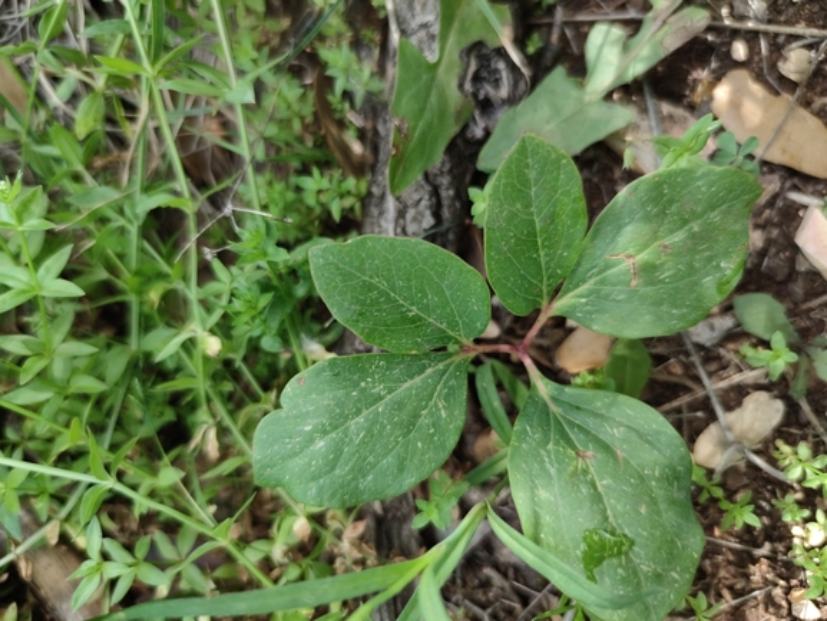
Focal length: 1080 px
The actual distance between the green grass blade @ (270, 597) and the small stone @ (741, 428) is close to 22 cm.
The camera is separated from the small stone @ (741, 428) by 46 cm.
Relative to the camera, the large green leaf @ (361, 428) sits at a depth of 40 cm.
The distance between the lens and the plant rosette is 41 cm.
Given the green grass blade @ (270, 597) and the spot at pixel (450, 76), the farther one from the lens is the spot at pixel (450, 76).
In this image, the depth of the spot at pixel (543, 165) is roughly 38 cm.
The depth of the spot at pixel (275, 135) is 49 cm.
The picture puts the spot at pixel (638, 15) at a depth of 48 cm.
